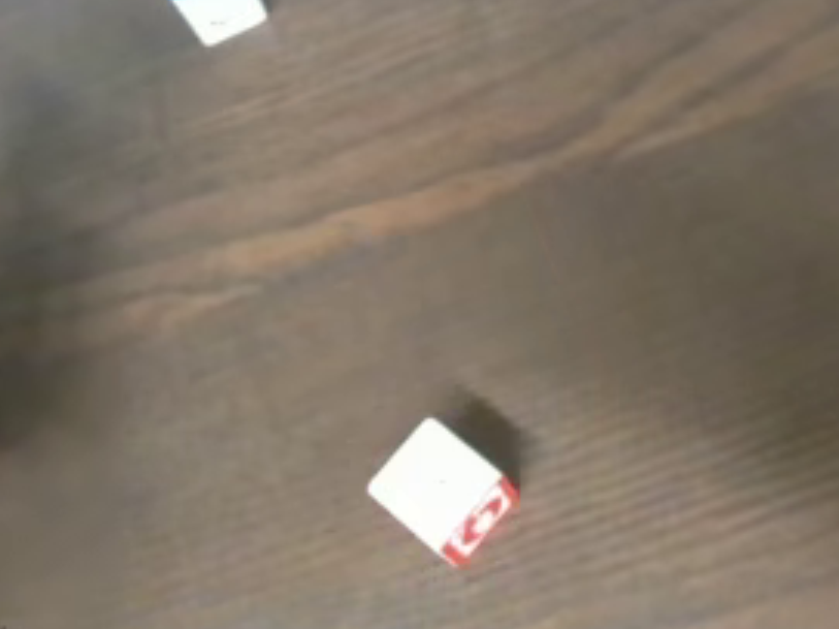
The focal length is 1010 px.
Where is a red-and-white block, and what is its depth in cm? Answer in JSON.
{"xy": [447, 488], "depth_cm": 29.9}
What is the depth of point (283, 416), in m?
0.35
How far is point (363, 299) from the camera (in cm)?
36.4
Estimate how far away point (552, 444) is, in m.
0.33
